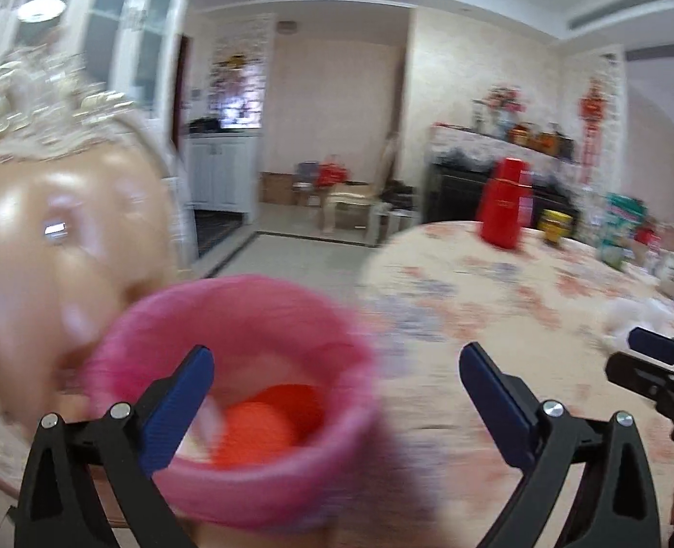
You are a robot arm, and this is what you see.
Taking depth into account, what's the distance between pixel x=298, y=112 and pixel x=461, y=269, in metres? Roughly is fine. 3.9
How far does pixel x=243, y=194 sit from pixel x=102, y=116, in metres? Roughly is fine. 2.9
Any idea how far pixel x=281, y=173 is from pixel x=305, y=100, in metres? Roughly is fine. 1.1
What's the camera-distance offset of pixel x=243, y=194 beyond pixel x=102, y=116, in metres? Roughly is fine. 2.7
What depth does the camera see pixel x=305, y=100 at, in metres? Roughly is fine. 3.6
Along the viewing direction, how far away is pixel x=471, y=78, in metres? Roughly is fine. 2.2
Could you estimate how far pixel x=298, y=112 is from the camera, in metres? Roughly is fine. 3.7
